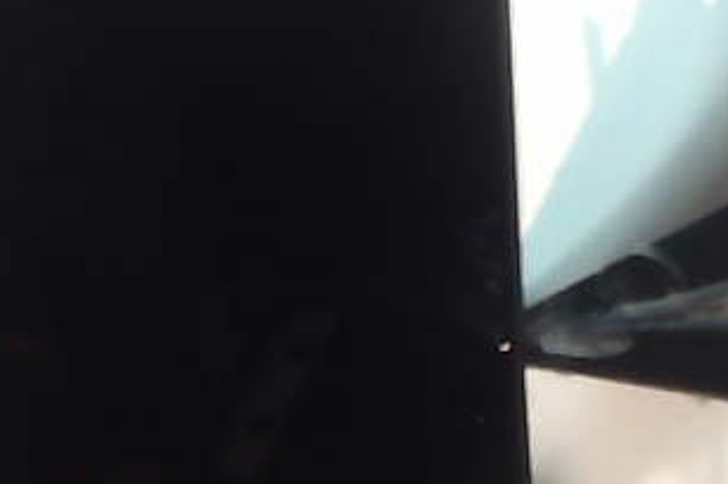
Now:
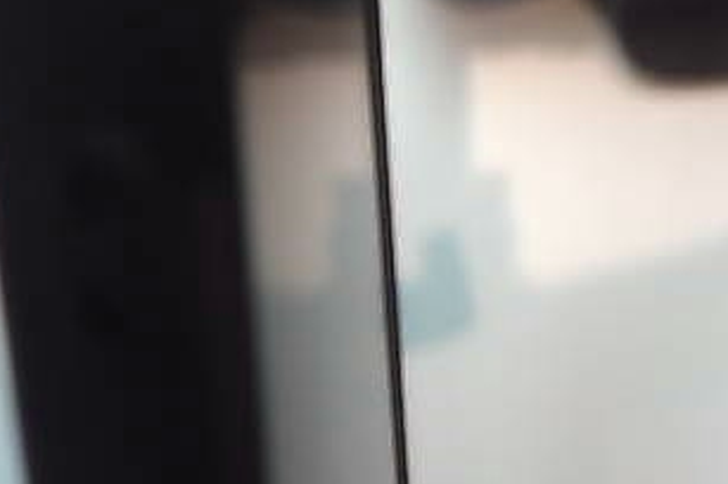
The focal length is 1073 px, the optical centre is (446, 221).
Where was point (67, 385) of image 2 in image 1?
on the gripper
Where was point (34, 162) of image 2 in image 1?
on the gripper
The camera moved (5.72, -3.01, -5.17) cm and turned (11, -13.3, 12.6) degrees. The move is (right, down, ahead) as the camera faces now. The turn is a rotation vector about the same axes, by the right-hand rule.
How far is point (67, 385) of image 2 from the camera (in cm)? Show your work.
Same point in image 1: it moves with the camera, so can't triangulate
Depth ≈ 6.6 cm
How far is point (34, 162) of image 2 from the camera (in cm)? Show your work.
Same point in image 1: it moves with the camera, so can't triangulate
Depth ≈ 6.2 cm
